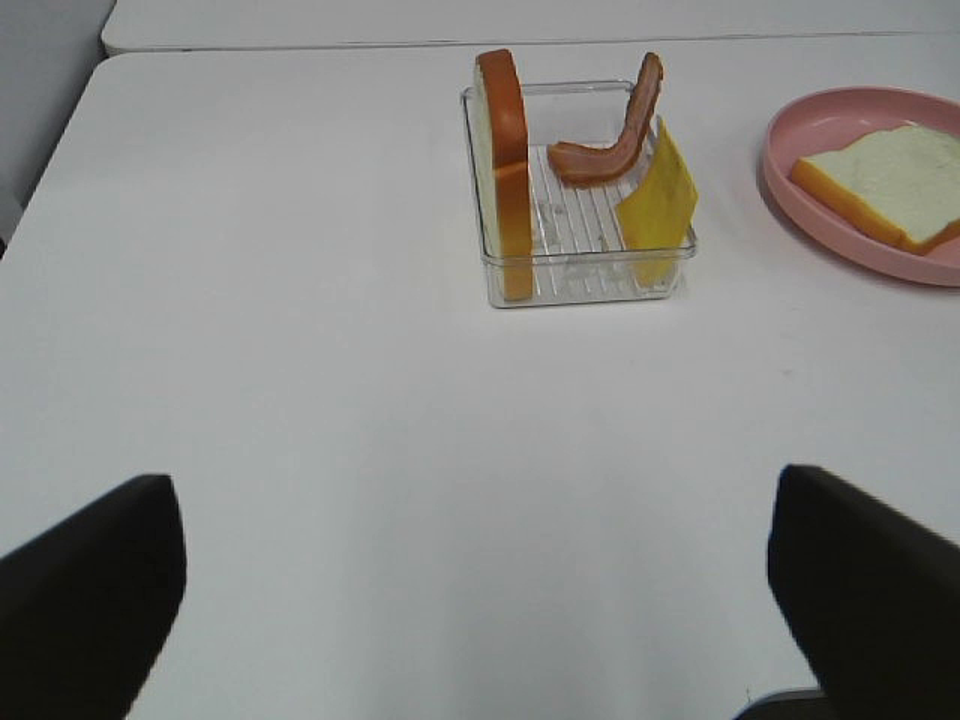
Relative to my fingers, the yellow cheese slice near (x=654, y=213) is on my right.
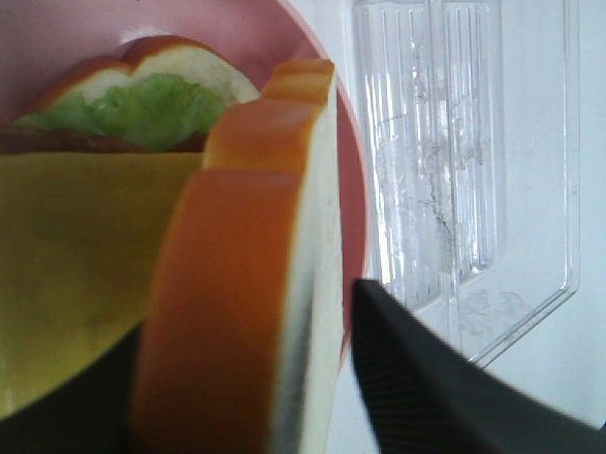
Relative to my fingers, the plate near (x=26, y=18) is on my left.
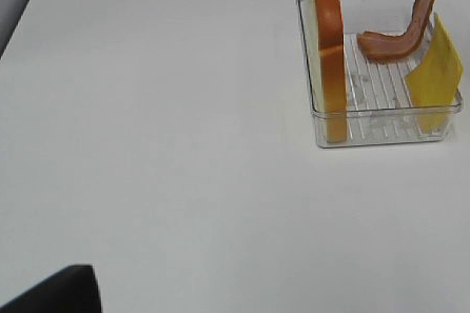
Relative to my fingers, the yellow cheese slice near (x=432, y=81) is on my right.
